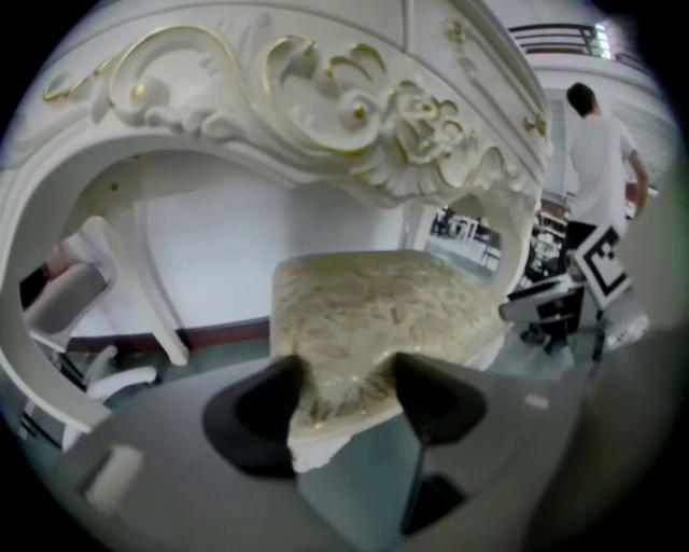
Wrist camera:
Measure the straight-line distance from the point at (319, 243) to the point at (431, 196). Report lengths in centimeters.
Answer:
44.6
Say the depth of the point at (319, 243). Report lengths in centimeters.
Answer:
50.6
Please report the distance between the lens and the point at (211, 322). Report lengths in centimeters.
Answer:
46.1
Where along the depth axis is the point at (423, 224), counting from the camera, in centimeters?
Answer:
54.5
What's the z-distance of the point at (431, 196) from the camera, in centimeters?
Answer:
8.4
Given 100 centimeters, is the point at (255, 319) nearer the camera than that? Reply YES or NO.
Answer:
YES
